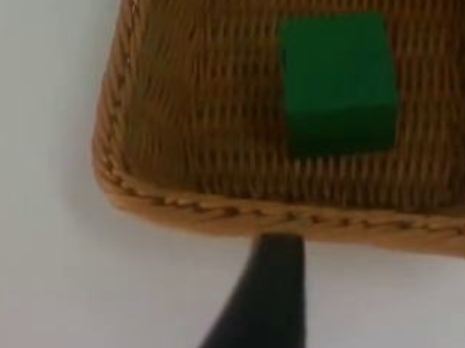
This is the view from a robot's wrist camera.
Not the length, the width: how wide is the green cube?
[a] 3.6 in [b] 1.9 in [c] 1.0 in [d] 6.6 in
b
